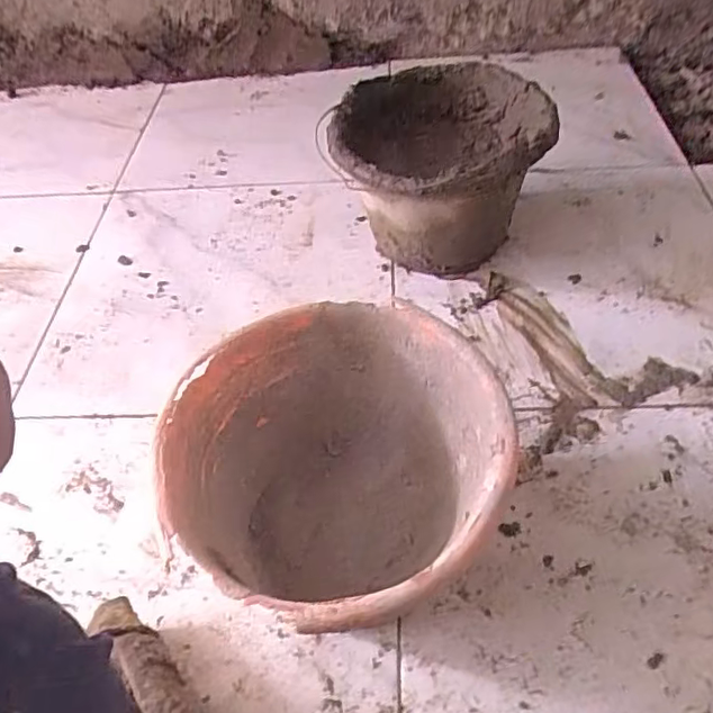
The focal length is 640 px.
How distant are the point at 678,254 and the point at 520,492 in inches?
15.22

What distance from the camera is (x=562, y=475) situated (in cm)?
56.4

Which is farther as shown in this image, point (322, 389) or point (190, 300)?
point (190, 300)

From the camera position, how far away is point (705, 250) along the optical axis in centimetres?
75.0

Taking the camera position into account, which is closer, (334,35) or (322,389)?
(322,389)

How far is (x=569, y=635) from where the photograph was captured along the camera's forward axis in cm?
47.5

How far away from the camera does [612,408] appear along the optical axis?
611mm

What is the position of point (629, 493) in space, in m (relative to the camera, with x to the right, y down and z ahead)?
(0.235, 0.118, 0.548)

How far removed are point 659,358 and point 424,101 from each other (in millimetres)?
386

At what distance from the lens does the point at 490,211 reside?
0.658 metres

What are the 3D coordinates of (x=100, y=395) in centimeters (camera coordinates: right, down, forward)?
(-26.7, 4.1, 66.5)

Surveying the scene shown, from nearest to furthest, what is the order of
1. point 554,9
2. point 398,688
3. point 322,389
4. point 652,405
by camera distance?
point 398,688 → point 322,389 → point 652,405 → point 554,9

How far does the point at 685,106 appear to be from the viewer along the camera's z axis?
1080 mm

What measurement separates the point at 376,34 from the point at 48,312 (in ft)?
2.379

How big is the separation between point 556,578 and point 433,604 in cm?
10.0

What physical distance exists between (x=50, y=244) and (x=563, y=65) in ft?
2.876

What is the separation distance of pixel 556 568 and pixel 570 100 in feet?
2.464

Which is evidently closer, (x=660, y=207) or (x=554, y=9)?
(x=660, y=207)

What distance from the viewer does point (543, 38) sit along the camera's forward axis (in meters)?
1.122

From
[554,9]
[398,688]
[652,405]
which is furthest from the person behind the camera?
[554,9]

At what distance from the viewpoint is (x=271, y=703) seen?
459 millimetres

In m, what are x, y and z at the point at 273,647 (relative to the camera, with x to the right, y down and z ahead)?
(-0.063, 0.221, 0.483)

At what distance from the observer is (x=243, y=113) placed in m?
1.010
